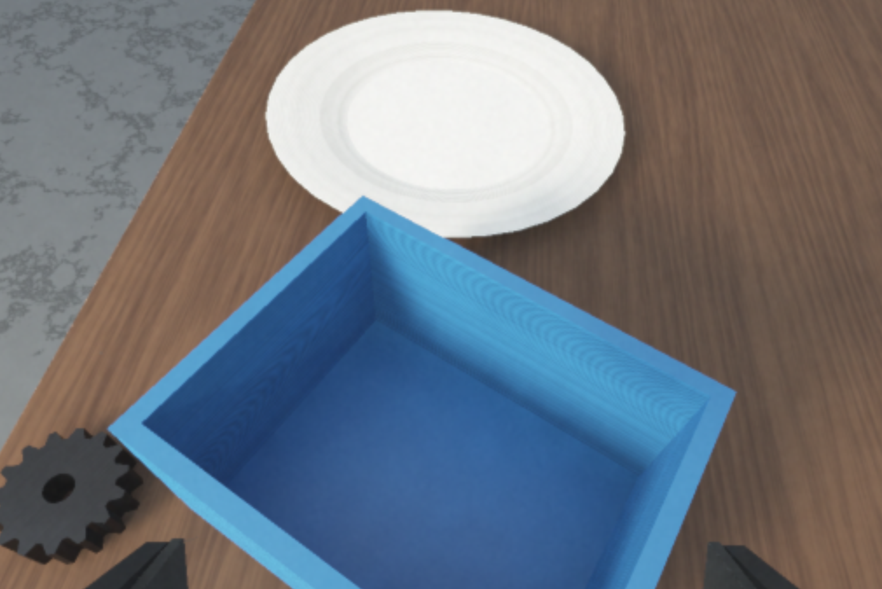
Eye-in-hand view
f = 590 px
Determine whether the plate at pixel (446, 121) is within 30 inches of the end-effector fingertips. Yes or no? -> Yes.
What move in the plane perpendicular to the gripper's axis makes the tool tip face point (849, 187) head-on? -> Right by 10.8 inches; up by 3.1 inches.
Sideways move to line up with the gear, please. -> Left by 6.6 inches.
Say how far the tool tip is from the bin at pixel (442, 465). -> 6.5 inches.
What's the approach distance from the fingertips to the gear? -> 5.2 inches.
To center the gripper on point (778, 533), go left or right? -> Right.
